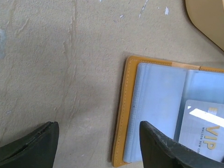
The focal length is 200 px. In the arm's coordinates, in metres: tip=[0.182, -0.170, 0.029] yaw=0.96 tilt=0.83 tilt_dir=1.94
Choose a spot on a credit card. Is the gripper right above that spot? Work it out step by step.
Credit card: at (210, 129)
Where the gripper would land: (85, 118)
Offset right in the picture ≈ 0.125 m
Offset up in the picture ≈ -0.021 m
Picture right, in the arm's axes = (cos(yaw), sin(yaw)) = (cos(0.96), sin(0.96)) = (0.574, 0.819)
Picture up, in the arm's axes = (-sin(yaw), cos(yaw)) = (-0.819, 0.574)
Move = offset right × picture right + offset up × picture up = 0.125 × (0.574, 0.819) + (-0.021) × (-0.819, 0.574) = (0.089, 0.090) m
Goal = tip + move = (0.182, -0.170) + (0.089, 0.090) = (0.271, -0.080) m
Distance to move = √(0.089² + 0.090²) = 0.127 m
Lined up (within 0.02 m)? 0.127 ≥ 0.02, so no
